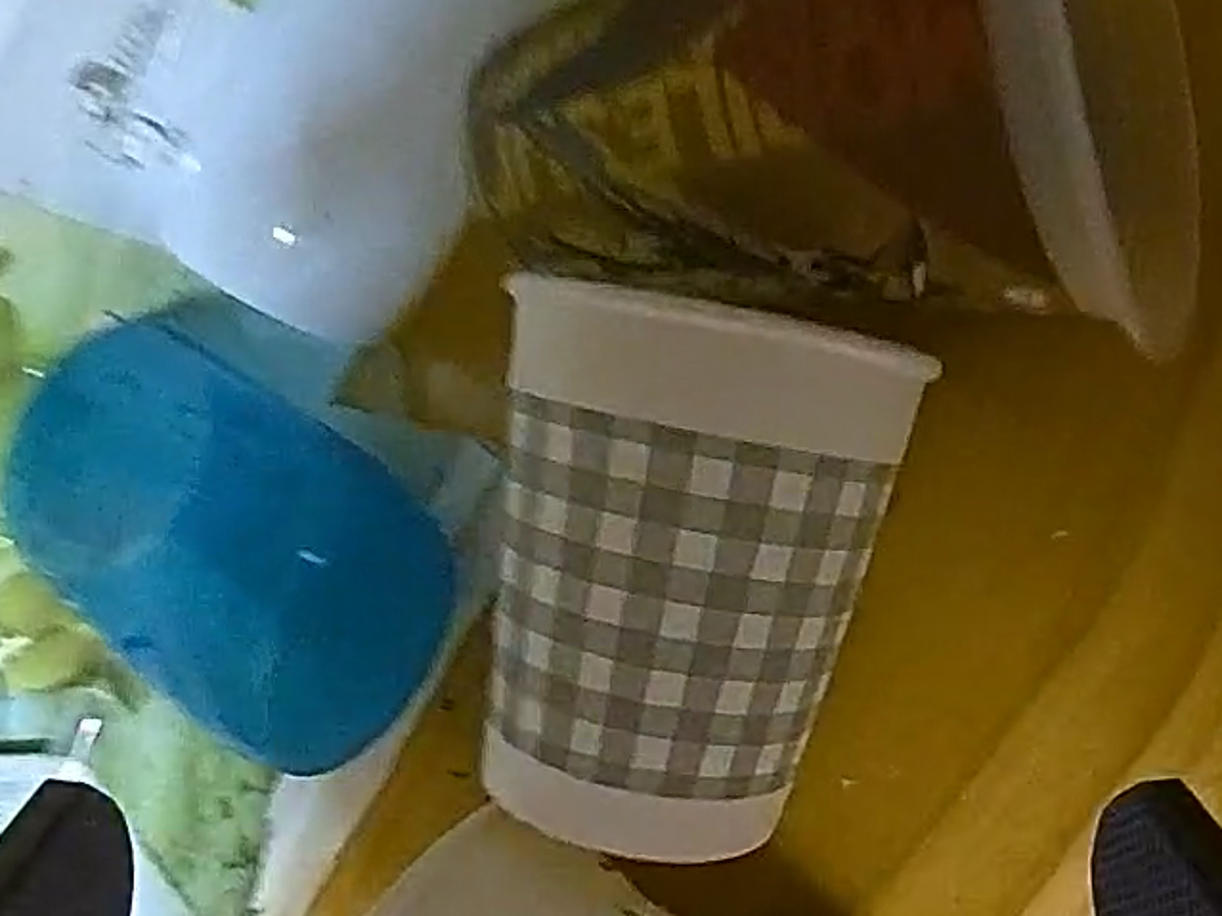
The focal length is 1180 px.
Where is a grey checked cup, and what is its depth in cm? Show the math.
Location: (687, 572)
Edges: (499, 545), (851, 616)
Apparent size = √((851 − 499)² + (616 − 545)²) = 359 px
Physical size ≈ 6.0 cm
Distance from the camera = focal length × physical size / apparent size = 1180 × 6.0 / 359 = 19.7 cm
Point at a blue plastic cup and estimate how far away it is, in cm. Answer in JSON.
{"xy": [236, 536], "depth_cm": 25.8}
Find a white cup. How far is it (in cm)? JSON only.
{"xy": [293, 132], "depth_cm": 27.3}
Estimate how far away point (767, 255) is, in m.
0.18
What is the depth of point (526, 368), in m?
0.19
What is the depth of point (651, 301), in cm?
17.6
